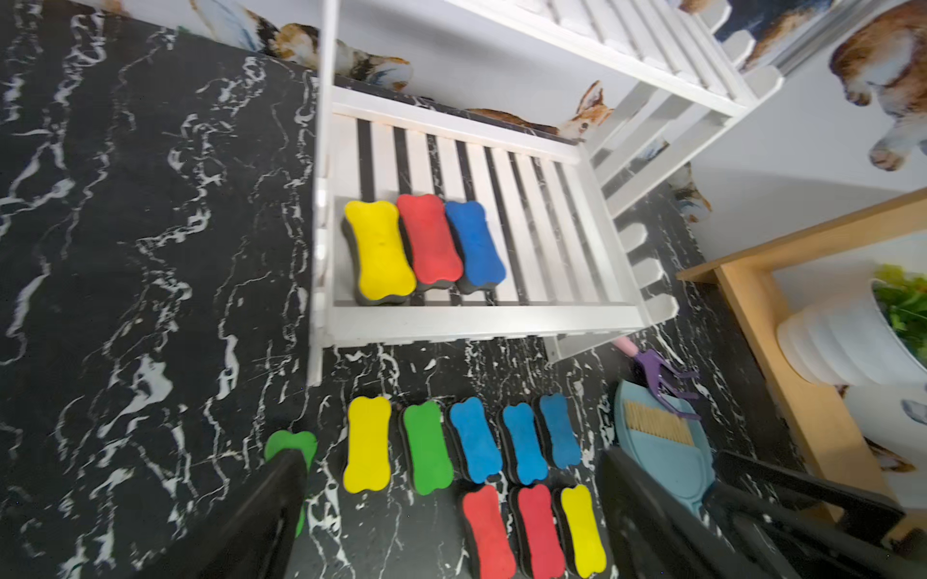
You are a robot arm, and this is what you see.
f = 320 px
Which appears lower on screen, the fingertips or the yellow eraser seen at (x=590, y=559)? the yellow eraser seen at (x=590, y=559)
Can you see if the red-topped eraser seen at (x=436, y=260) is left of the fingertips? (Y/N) Y
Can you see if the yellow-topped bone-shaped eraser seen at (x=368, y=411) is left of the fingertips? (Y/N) Y
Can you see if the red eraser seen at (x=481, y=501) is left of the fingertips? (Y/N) N
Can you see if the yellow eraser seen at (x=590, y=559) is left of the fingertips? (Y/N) N
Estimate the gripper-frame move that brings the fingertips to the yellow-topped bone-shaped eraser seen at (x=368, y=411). 3.1 inches left / 5.7 inches down / 6.1 inches forward
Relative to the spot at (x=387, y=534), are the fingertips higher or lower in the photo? higher
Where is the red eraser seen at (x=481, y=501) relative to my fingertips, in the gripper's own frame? 1.0 inches right / 8.7 inches down / 4.8 inches forward
